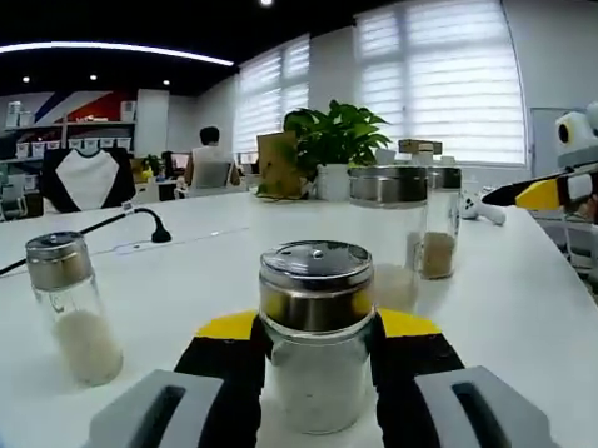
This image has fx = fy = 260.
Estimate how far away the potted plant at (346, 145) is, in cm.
91.1
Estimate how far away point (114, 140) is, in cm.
344.8
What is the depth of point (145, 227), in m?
0.488
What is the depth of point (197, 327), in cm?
17.3
